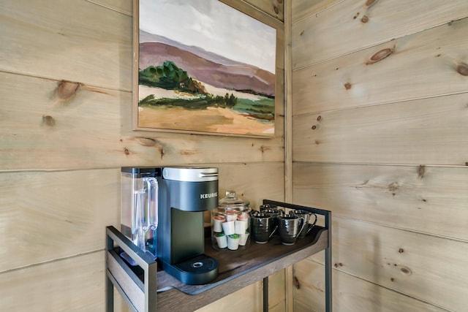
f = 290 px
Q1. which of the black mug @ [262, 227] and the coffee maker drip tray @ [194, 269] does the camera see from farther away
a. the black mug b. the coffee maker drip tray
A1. a. the black mug

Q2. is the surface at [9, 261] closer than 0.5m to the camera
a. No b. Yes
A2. a. No

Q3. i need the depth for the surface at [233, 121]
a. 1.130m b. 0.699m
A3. a. 1.130m

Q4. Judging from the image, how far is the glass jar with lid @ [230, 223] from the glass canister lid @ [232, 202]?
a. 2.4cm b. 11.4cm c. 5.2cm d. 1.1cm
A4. b. 11.4cm

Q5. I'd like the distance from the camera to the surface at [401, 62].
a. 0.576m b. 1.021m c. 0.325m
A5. b. 1.021m

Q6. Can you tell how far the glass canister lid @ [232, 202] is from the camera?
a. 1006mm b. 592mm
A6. a. 1006mm

